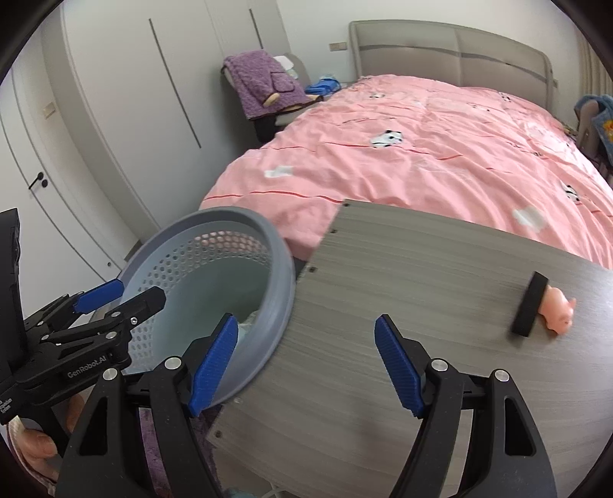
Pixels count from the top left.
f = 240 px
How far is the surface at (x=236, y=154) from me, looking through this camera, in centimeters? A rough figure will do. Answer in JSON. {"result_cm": 153}
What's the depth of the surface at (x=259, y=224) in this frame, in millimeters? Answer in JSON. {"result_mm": 255}
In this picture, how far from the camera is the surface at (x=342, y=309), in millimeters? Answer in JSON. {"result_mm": 203}
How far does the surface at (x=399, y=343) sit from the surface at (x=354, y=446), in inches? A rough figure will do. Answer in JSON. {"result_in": 4}
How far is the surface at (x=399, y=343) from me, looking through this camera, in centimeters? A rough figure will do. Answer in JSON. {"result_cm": 9}
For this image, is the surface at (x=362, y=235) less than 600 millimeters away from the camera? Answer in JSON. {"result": true}
